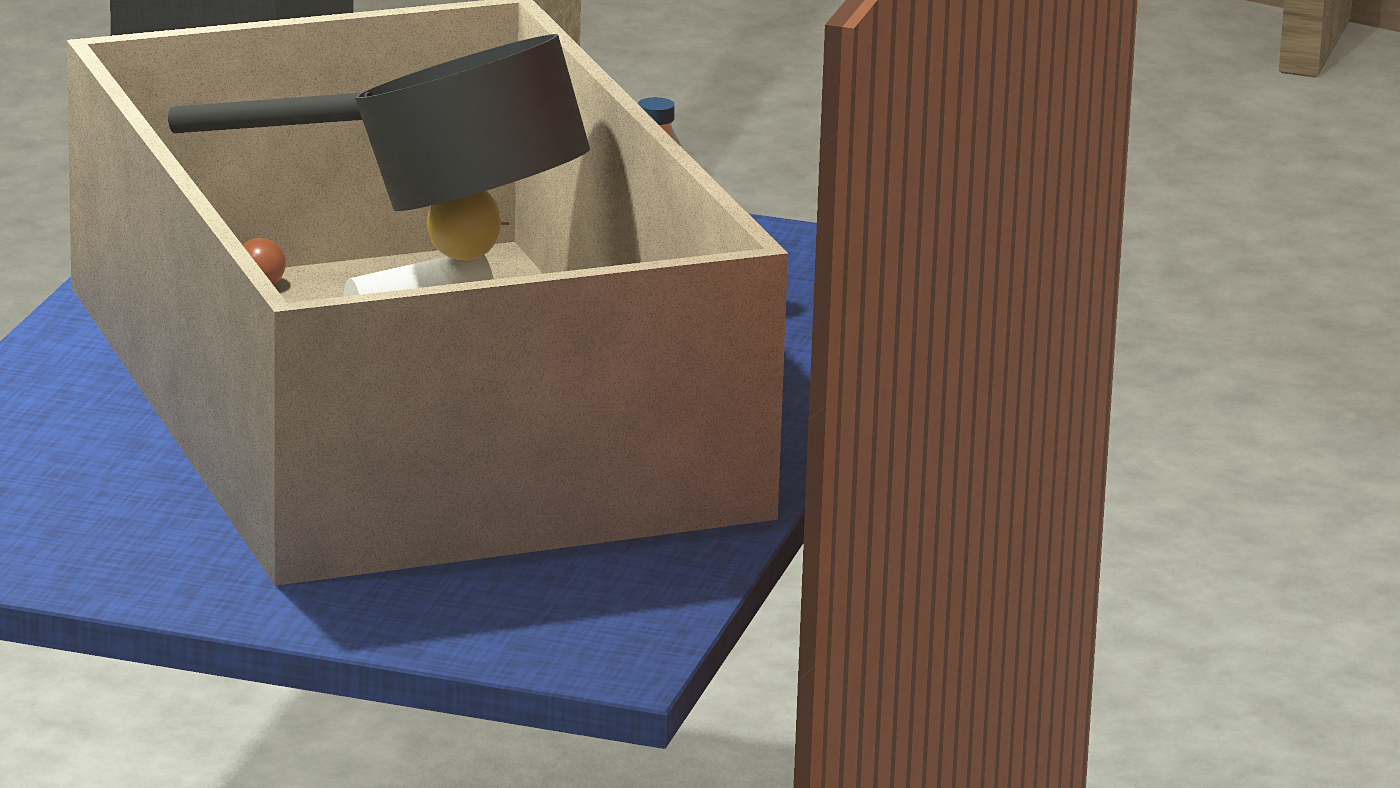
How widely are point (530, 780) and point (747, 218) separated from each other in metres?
1.259

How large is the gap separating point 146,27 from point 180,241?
1781mm

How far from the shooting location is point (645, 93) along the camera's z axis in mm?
7004

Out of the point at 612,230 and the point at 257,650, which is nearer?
the point at 257,650

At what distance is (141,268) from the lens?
4.279 m

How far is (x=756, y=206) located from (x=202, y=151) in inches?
86.96

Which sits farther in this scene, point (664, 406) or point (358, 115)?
point (358, 115)

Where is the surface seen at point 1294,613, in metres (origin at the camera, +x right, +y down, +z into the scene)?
(0.620, 0.229, 5.639)

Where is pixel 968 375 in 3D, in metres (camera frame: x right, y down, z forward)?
(0.204, -0.014, 4.098)

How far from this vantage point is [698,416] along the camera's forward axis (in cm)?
407.7

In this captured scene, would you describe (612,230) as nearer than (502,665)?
No

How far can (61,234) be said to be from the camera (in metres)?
6.500

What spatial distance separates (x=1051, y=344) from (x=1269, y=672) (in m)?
1.194

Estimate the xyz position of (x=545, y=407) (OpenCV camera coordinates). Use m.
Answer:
(-0.115, 0.010, 4.027)

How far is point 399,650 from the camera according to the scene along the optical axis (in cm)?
391.2

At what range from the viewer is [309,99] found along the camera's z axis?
171.32 inches

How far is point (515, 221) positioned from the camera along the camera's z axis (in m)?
4.624

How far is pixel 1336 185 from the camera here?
6.775m

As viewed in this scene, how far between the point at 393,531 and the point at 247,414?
0.139 m

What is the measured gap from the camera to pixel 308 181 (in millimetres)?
4541

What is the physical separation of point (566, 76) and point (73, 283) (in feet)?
1.615
